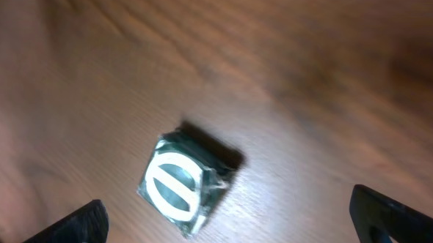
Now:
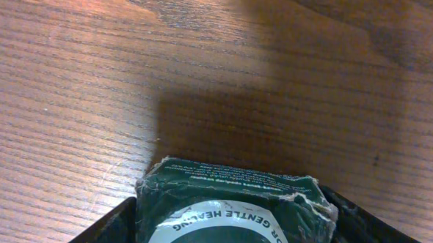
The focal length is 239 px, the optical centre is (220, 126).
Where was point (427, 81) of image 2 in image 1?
[318, 145]
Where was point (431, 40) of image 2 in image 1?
[325, 124]
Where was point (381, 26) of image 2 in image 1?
[301, 109]
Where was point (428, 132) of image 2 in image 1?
[312, 172]
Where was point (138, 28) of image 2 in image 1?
[186, 74]
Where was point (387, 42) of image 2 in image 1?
[302, 118]
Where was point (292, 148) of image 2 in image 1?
[241, 155]
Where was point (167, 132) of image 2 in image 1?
[187, 127]
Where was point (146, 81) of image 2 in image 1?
[184, 100]
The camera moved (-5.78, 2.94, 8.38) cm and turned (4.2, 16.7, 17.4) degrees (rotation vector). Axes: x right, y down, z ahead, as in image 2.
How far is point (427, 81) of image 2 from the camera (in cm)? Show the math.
Match in image 1: (318, 145)
Lens distortion: small
With the camera's turn undone = (318, 145) rotated by (-4.2, -16.7, -17.4) degrees = (248, 142)
Parallax in x = 248 − 427 = -179 px
Pixels from centre = 248 − 220 = 28 px
Depth = (focal length × move right − pixels from centre × move ahead) / parallax = (239 × (-5.78) − 28 × 8.38) / (-179) = (-1381.42 − 234.64) / (-179) = -1616.06 / (-179) = 9.0 cm
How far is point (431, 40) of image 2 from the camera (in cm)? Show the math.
Match in image 1: (325, 124)
Lens distortion: small
With the camera's turn undone = (325, 124) rotated by (-4.2, -16.7, -17.4) degrees = (248, 122)
Parallax in x = 248 − 431 = -183 px
Pixels from centre = 248 − 220 = 28 px
Depth = (focal length × move right − pixels from centre × move ahead) / parallax = (239 × (-5.78) − 28 × 8.38) / (-183) = (-1381.42 − 234.64) / (-183) = -1616.06 / (-183) = 8.8 cm
